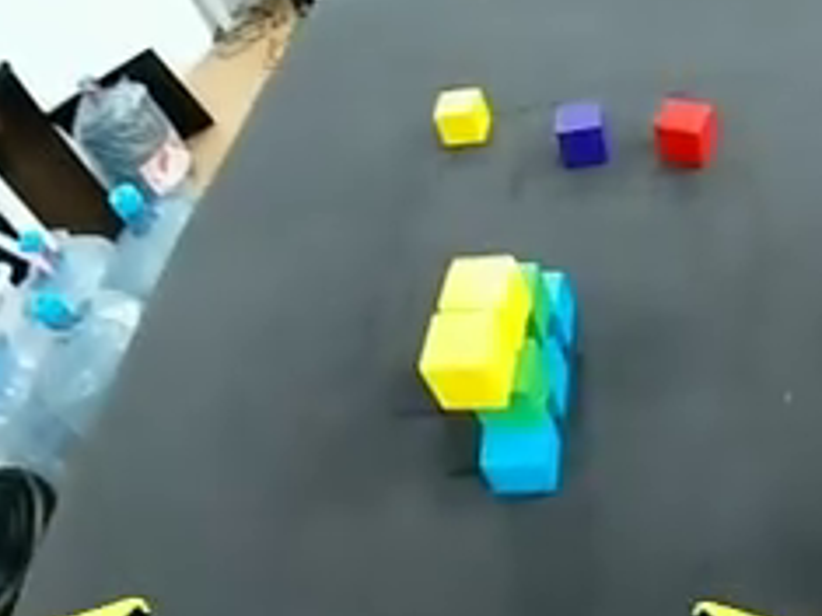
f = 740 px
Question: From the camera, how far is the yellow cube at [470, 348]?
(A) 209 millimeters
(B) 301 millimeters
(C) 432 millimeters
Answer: B

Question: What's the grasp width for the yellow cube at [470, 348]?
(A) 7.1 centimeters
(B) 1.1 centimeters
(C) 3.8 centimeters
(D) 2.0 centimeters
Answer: C

